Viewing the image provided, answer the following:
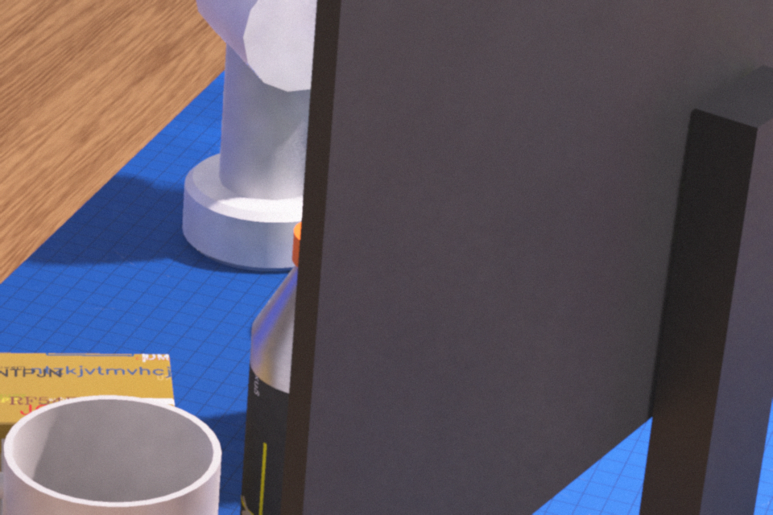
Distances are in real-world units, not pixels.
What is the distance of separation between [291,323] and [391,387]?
0.304 metres

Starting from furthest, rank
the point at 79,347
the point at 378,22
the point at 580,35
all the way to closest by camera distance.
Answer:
the point at 79,347 → the point at 580,35 → the point at 378,22

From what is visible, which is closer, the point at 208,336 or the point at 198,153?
the point at 208,336

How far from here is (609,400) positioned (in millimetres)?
1007

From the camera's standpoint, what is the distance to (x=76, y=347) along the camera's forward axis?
1.373m

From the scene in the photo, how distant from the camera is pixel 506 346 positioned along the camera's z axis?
3.005 ft

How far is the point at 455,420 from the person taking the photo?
2.953ft

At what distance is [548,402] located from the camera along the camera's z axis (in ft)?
3.151

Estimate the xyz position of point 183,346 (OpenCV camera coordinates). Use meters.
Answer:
(-0.102, 0.045, 1.382)

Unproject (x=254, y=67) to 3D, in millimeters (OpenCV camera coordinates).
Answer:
(-68, -97, 1406)

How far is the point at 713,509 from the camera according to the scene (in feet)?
3.476

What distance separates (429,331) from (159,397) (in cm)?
33.7

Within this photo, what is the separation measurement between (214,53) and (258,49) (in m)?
1.965

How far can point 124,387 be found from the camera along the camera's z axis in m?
1.186

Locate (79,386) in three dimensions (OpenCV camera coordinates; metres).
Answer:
(-0.132, 0.055, 1.183)

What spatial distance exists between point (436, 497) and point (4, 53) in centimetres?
246.9

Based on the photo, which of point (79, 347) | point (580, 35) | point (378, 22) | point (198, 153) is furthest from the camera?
point (198, 153)

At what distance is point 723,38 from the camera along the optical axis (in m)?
0.993

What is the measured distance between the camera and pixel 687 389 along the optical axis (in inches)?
40.58

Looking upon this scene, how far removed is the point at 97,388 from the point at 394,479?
333 millimetres

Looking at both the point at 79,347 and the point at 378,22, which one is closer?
the point at 378,22

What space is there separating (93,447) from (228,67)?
35.1cm

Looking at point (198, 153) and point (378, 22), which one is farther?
point (198, 153)
